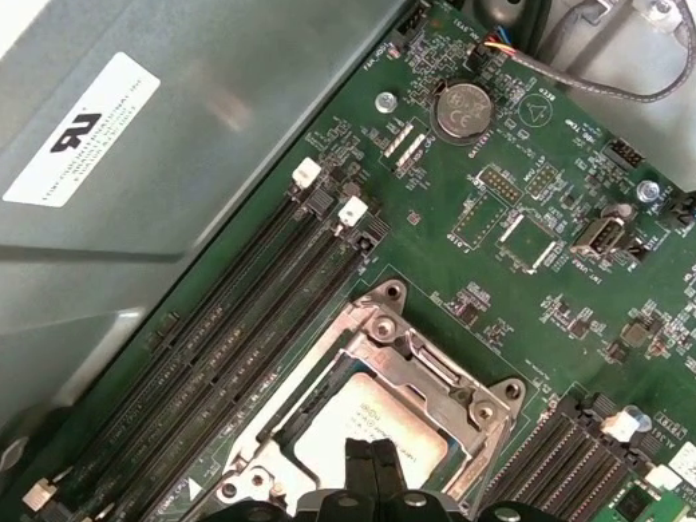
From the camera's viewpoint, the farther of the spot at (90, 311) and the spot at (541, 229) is the spot at (541, 229).
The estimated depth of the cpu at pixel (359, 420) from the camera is 0.185 m.
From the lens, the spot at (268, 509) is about 0.105 m away.
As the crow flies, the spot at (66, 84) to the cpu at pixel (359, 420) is 0.144 m.
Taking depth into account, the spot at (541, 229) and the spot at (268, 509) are 0.138 m apart.
